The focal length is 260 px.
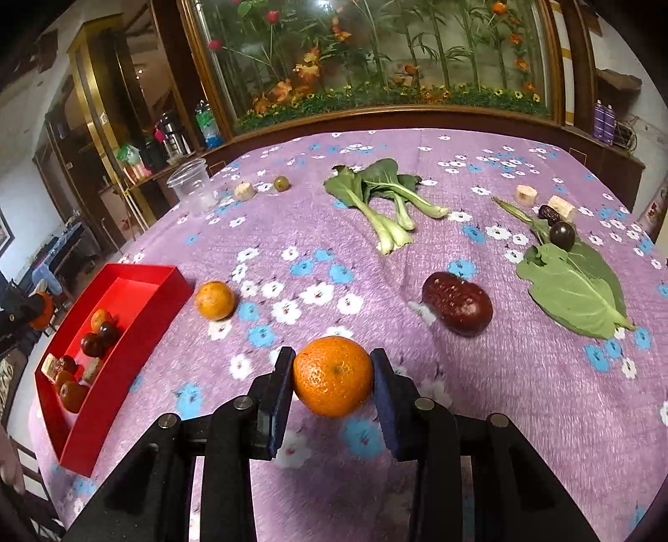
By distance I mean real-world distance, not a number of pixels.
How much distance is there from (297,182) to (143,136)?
2.12m

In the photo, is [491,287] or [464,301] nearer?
[464,301]

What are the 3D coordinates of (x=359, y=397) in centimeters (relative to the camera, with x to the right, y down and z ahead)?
(1.2, 4.6, 10.0)

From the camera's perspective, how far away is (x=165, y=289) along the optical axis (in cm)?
20.6

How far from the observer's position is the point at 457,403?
4.59 inches

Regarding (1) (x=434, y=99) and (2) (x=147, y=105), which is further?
(2) (x=147, y=105)

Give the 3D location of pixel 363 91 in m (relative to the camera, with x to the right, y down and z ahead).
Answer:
(0.161, -0.946, 0.965)

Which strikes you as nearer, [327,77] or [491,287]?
[491,287]

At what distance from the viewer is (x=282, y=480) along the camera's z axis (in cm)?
10.5

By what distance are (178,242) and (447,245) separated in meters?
0.36

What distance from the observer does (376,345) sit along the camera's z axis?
15.4 cm

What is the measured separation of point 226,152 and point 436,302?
1526 mm

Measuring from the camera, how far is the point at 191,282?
0.25 metres

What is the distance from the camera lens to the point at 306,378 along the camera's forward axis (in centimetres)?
9.9

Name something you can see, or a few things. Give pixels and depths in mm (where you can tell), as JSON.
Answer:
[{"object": "purple flowered tablecloth", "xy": [521, 395], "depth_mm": 106}, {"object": "clear plastic cup", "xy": [192, 187]}, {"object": "big dark red date", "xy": [457, 303], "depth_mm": 136}, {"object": "small green fruit", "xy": [282, 183], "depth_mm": 355}, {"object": "dark plum", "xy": [561, 235]}, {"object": "green leaf", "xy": [572, 287]}]

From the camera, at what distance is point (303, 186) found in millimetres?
355

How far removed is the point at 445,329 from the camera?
15.1cm

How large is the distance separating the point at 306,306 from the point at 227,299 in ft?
0.21
